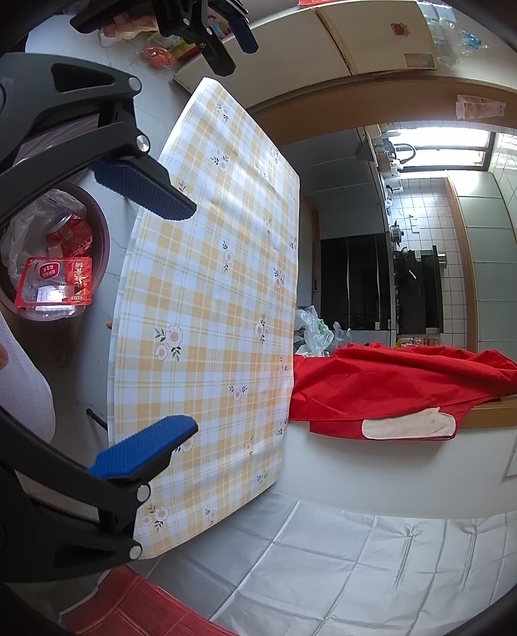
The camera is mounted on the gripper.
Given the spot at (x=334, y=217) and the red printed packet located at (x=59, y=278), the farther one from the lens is the spot at (x=334, y=217).
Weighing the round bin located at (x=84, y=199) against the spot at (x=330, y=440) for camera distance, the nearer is the round bin located at (x=84, y=199).
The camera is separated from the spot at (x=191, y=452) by 43cm.
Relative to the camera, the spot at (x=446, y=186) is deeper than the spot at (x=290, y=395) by 115cm.
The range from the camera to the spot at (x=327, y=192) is 198cm.
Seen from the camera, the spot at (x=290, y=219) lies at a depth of 83cm.
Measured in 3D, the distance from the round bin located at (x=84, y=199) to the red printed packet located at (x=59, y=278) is 16cm.
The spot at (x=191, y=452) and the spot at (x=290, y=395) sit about 44cm from each other.
